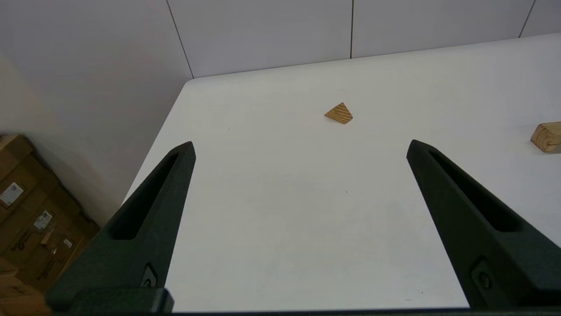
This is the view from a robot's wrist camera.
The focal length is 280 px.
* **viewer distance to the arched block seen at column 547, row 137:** 0.38 m.
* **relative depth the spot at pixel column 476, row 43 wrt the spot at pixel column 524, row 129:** 0.26 m.
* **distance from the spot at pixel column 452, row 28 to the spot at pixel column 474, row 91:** 0.23 m.
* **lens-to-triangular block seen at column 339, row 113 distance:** 0.52 m.
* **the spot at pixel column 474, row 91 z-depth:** 0.52 m.
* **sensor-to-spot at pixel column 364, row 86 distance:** 0.59 m.
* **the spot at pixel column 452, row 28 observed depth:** 0.66 m.
